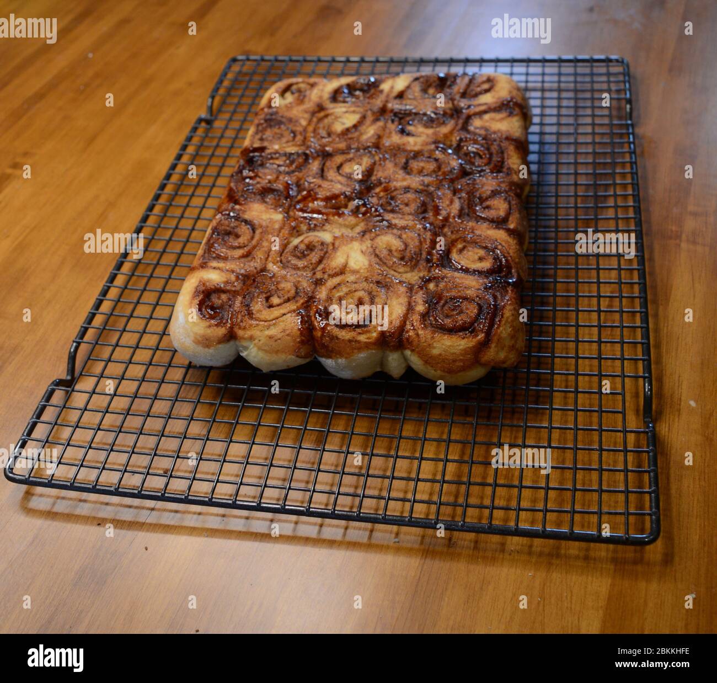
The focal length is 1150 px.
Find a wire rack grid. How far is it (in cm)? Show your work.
Location: (381, 417)
Edges: (30, 422), (642, 312)
Apparent size = sqrt((642 - 30)^2 + (422 - 312)^2) = 622 px
Real size: about 40.5 cm
Distance from the camera = focal length * real size / apparent size = 1150 * 40.5 / 622 = 74.9 cm
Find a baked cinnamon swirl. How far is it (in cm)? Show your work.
Location: (368, 231)
Edges: (176, 343), (525, 142)
Apparent size = sqrt((525 - 176)^2 + (343 - 142)^2) = 403 px
Real size: about 27.3 cm
Distance from the camera = focal length * real size / apparent size = 1150 * 27.3 / 403 = 77.9 cm
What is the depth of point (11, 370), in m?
0.798
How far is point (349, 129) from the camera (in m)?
0.863
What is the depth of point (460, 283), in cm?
74.3
